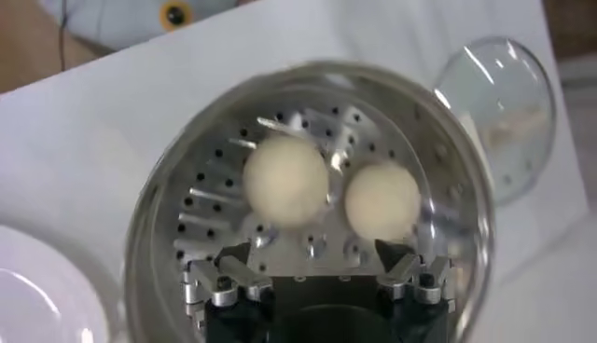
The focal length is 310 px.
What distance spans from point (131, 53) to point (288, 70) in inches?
10.51

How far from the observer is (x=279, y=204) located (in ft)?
0.78

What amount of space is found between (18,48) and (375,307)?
1254 millimetres

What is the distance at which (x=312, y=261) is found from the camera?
29.8 cm

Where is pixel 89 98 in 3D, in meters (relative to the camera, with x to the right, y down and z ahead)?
(-0.249, -0.093, 0.357)

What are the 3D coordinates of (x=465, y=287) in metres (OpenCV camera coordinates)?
(0.152, 0.102, 0.282)

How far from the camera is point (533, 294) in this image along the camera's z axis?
543mm

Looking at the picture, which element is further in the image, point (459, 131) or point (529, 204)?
point (529, 204)

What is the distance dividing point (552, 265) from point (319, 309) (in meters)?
0.65

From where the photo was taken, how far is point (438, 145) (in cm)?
28.2

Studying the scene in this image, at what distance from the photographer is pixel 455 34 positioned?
1.639 feet

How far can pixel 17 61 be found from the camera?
3.006ft

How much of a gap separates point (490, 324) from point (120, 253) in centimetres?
58.9

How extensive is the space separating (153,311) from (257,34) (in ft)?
1.14

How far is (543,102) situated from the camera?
0.56m

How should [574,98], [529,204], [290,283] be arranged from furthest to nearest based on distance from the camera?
[574,98] → [529,204] → [290,283]

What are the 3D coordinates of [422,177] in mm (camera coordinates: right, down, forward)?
(127, 0, 321)

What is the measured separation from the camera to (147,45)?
0.37 metres

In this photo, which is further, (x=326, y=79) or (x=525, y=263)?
(x=525, y=263)

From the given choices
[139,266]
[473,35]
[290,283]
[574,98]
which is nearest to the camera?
[290,283]

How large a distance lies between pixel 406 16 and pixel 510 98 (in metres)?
0.25

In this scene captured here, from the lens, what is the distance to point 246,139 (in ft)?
0.87

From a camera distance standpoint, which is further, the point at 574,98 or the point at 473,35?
the point at 574,98
